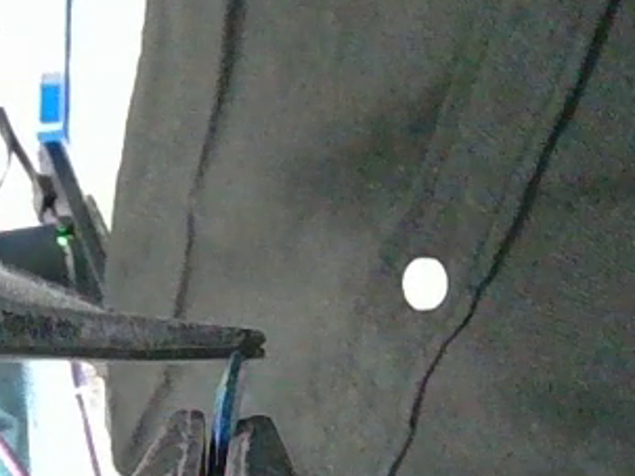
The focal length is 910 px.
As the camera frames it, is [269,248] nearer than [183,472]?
No

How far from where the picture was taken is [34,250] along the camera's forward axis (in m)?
0.497

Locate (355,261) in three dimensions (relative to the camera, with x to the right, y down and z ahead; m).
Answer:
(0.009, 0.006, 0.234)

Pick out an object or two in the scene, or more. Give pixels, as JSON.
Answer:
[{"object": "brooch", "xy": [227, 382]}]

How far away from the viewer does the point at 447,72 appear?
191 mm

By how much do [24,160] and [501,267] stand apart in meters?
0.447

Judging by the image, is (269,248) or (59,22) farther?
(59,22)

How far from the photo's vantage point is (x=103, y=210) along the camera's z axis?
501 millimetres

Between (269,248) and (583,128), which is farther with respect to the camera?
(269,248)

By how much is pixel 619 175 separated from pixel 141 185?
27.5 centimetres

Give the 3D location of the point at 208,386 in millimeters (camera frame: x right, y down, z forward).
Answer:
(-42, 57, 343)

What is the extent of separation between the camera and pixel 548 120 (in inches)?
6.62

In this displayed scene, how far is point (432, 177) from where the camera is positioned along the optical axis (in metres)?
0.201

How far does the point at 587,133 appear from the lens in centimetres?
16.1

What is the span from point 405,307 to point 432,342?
12 mm

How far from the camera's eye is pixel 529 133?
17.3 centimetres

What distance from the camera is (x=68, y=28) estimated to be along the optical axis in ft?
1.677

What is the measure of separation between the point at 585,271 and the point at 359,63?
0.084 meters
